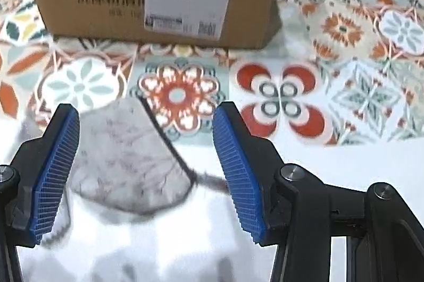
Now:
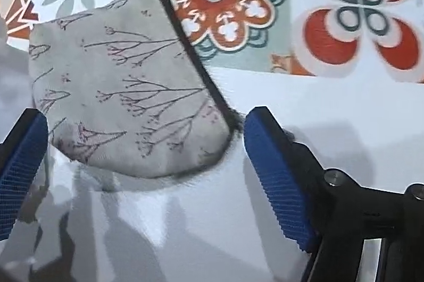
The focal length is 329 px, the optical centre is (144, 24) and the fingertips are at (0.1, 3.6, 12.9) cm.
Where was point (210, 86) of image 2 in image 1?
[177, 156]
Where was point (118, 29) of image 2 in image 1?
[115, 122]
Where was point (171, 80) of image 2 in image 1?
[151, 153]
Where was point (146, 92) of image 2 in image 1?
[136, 160]
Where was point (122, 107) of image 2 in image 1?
[122, 169]
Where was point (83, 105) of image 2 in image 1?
[98, 168]
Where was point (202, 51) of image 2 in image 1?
[170, 135]
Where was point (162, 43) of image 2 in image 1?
[144, 130]
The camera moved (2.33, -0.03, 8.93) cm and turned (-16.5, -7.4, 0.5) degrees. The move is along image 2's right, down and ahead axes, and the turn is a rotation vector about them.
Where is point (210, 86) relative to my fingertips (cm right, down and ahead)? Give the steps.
Same point in image 1: (177, 156)
Lens distortion: too large to triangulate
Depth ≈ 14.7 cm
Right of the camera = (x - centre x) · depth / focal length = (210 - 144) · 14.7 / 329 = 2.9 cm
Down from the camera = (y - centre y) · depth / focal length = (86 - 24) · 14.7 / 329 = 2.8 cm
From the fingertips = (right, down, depth) - fingertips = (2.9, 2.8, 14.7) - (0.1, 3.6, 12.9) = (2.8, -0.8, 1.8) cm
Is that point where the fingertips would close? no
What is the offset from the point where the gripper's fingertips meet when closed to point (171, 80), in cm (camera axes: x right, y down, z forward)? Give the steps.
Same point in image 1: (151, 153)
Lens distortion: too large to triangulate
Depth ≈ 14.9 cm
Right of the camera = (x - centre x) · depth / focal length = (171 - 144) · 14.9 / 329 = 1.2 cm
Down from the camera = (y - centre y) · depth / focal length = (80 - 24) · 14.9 / 329 = 2.5 cm
From the fingertips = (right, down, depth) - fingertips = (1.2, 2.5, 14.9) - (0.1, 3.6, 12.9) = (1.1, -1.1, 2.0) cm
Is that point where the fingertips would close? no
